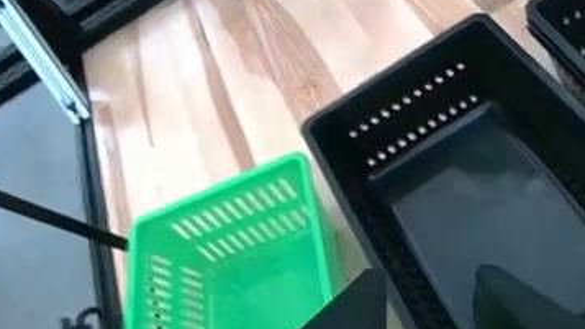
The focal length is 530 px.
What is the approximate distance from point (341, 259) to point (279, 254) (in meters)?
0.041

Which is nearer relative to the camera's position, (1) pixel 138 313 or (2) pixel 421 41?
(1) pixel 138 313

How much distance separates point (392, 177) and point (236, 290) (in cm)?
12.5

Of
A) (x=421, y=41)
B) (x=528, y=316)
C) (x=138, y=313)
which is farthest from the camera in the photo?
(x=421, y=41)

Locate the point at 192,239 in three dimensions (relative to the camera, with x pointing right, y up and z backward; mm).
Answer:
(-58, -45, -326)

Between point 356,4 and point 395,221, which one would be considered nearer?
point 395,221

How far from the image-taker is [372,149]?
1.118 ft

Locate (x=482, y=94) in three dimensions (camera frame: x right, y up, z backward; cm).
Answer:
(12.2, 4.6, -33.3)

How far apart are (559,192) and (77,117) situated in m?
0.479

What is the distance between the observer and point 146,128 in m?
0.529

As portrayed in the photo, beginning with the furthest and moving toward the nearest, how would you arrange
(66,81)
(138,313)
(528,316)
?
(66,81), (138,313), (528,316)

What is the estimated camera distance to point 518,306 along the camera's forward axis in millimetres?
78

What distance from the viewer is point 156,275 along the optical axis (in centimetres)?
30.9

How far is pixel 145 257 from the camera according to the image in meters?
0.308

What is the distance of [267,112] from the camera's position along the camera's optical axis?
1.535ft

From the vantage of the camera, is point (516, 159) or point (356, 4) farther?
point (356, 4)

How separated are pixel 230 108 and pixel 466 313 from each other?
29.3 cm

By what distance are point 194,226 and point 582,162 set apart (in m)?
0.217

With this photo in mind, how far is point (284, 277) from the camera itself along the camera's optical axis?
342 mm

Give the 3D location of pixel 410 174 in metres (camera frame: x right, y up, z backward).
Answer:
(0.077, -0.006, -0.340)

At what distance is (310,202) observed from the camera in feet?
0.923

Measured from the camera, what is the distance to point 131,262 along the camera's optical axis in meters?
0.300

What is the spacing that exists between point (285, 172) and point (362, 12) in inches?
9.48
